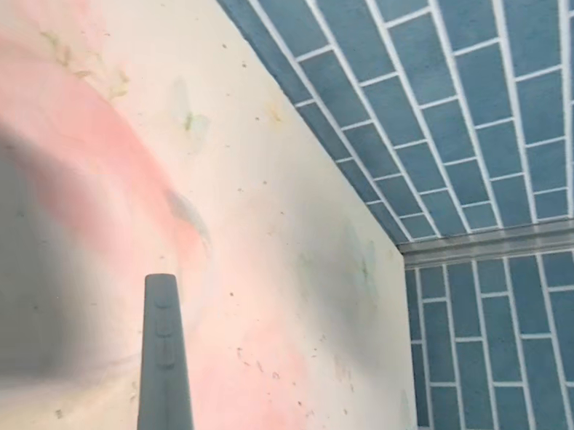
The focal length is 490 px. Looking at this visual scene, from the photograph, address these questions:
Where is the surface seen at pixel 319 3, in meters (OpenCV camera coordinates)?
(0.021, -0.167, 0.444)

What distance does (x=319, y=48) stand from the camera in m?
0.489

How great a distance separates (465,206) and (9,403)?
715mm

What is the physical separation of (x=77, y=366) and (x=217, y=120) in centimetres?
20.4

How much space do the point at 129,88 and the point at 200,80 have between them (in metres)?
0.084

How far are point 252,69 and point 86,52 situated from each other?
0.204m

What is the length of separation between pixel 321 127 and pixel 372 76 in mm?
91

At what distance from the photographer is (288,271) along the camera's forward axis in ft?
1.384

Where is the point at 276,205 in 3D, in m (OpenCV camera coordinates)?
(-0.014, -0.006, 0.421)

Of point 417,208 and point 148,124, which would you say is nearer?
point 148,124

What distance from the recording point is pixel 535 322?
31.88 inches

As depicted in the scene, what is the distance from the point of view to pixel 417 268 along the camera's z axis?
2.963 ft

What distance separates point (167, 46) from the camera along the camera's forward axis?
30.7cm

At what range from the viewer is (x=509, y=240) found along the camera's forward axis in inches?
33.39

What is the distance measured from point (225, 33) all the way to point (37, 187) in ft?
0.777

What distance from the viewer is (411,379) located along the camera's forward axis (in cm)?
75.9

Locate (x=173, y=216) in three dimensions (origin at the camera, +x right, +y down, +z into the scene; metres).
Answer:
(-0.069, 0.001, 0.282)

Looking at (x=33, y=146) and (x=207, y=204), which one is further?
(x=207, y=204)

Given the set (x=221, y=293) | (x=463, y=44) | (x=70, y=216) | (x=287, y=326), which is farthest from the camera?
(x=463, y=44)

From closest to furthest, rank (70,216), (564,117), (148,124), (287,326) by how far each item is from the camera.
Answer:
(70,216)
(148,124)
(287,326)
(564,117)

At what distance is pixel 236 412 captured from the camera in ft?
1.012

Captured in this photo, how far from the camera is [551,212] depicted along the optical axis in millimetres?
803

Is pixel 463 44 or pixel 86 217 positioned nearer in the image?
pixel 86 217
